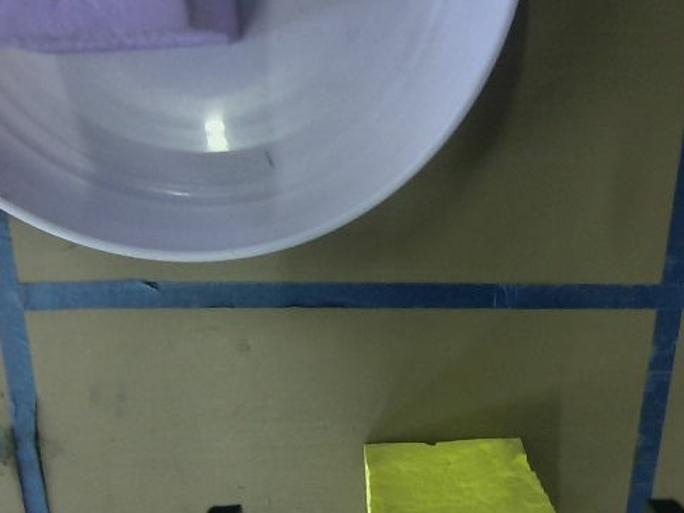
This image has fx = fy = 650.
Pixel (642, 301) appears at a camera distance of 23.4 cm.
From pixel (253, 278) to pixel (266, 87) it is 6.6 cm.
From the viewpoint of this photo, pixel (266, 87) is 21.4 cm away.
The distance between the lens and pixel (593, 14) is 20.9 cm.
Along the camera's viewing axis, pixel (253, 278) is 23.5 cm out.
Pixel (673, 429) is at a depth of 24.7 cm.
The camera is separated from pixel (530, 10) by 21.0 cm.
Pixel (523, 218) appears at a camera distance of 22.7 cm.
